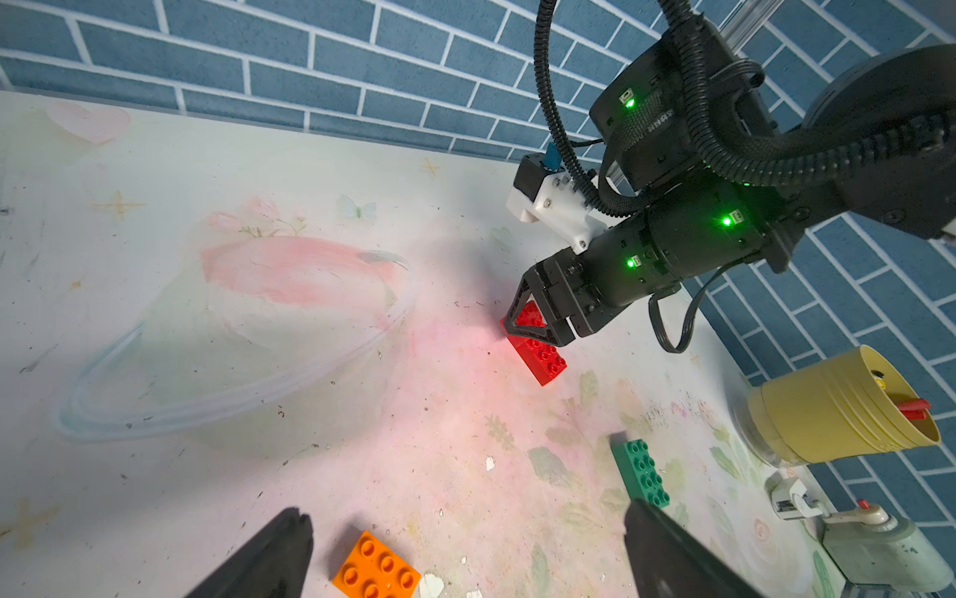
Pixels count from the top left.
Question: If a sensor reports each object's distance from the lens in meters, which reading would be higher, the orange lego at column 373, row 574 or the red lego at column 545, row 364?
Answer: the red lego

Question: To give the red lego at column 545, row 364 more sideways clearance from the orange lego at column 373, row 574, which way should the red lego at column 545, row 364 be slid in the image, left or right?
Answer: right

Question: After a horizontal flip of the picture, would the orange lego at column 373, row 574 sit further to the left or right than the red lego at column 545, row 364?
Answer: right

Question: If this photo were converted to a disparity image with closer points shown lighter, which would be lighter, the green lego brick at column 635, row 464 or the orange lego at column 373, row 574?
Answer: the orange lego

